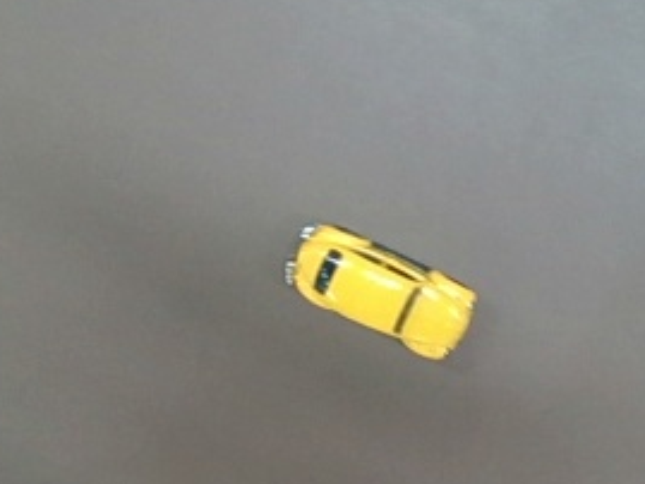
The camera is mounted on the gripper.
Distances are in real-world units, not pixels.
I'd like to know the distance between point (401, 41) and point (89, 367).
~27.2 centimeters.
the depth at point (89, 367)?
~57.4 centimeters.
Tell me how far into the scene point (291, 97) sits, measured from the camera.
~54.0 centimeters.
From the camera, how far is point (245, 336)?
~56.2 centimeters.
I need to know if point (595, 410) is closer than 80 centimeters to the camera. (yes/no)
Yes.
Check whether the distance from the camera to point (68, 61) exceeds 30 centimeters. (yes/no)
Yes.
